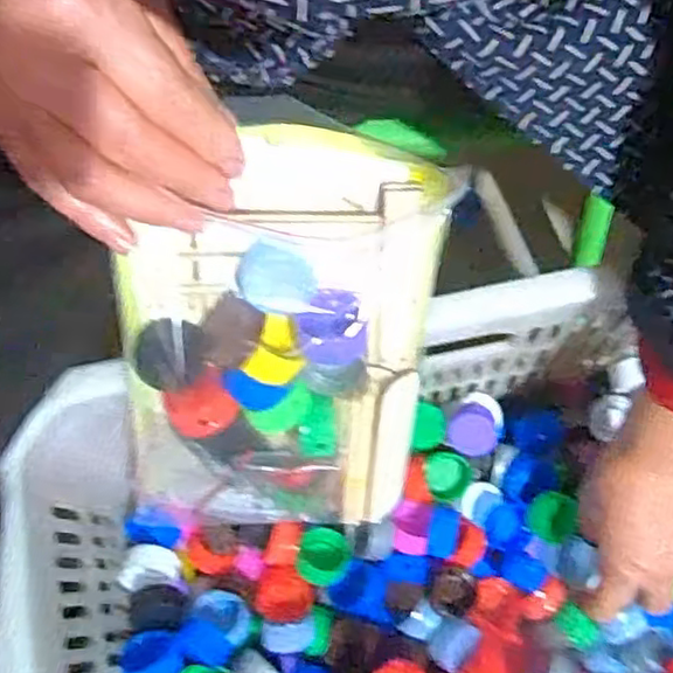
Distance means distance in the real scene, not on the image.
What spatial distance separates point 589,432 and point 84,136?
15.35 inches

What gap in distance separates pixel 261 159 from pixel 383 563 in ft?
0.870

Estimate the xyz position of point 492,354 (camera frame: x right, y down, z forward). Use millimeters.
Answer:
(94, 11, 454)

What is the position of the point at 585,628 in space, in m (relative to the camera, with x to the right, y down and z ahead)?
(0.158, 0.184, 0.463)

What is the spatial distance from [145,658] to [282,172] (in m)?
0.284

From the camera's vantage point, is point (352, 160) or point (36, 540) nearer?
point (352, 160)

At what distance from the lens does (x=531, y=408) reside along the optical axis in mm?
518

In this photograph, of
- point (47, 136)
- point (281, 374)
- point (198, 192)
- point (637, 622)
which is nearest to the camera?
point (47, 136)

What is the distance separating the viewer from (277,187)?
332mm

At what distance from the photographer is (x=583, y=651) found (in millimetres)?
466

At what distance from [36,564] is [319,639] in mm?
176

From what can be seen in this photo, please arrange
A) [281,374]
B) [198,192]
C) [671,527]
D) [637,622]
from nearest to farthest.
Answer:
[198,192] < [281,374] < [671,527] < [637,622]

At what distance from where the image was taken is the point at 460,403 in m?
0.508

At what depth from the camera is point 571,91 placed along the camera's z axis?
32.1 cm

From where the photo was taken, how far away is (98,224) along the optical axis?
30.2 centimetres

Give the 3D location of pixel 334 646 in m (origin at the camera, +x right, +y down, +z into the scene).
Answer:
(-0.001, 0.189, 0.455)

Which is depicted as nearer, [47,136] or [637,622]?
[47,136]

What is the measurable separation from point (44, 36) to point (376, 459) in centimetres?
23.9

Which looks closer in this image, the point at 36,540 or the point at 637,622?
the point at 36,540

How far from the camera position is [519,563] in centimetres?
48.6

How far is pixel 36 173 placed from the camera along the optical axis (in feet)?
0.940

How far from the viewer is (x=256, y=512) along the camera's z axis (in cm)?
41.2
